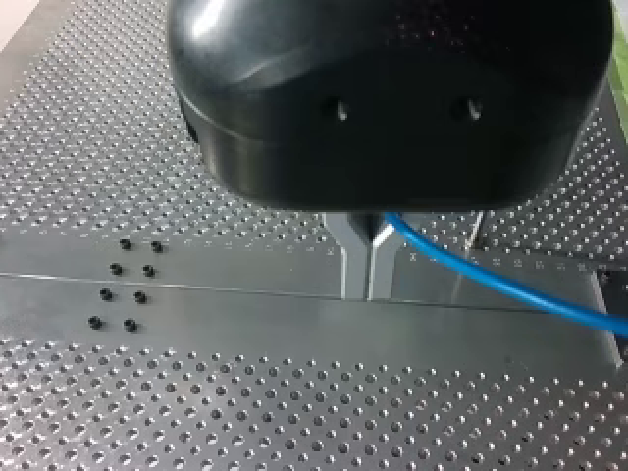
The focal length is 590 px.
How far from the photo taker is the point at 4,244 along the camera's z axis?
57.7cm

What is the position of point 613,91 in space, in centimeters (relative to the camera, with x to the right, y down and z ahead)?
(38.0, -18.3, 75.9)

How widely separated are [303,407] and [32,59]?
23.66 inches

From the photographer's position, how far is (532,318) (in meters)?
0.526

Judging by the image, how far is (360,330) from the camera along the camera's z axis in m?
0.514

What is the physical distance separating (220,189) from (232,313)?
0.162 meters

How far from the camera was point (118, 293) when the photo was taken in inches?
21.21

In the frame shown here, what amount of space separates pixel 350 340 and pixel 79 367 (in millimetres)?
224

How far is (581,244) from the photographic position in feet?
1.920

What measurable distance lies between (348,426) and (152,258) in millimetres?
246

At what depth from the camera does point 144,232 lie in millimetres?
590

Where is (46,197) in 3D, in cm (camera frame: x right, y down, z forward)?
(-27.5, -3.9, 62.1)

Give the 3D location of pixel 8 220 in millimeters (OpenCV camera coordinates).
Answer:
(-302, -14, 599)

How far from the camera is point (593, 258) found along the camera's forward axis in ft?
1.882

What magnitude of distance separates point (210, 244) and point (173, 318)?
9.0 centimetres

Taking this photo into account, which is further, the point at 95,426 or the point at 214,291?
the point at 214,291

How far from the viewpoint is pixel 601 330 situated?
0.517 metres

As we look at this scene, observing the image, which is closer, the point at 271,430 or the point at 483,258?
the point at 271,430

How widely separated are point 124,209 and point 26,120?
0.657 feet

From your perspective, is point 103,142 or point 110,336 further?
point 103,142

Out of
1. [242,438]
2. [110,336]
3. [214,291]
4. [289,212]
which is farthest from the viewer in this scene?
[289,212]

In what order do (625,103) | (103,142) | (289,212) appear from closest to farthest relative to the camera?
(289,212), (103,142), (625,103)

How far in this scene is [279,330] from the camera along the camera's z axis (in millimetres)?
514
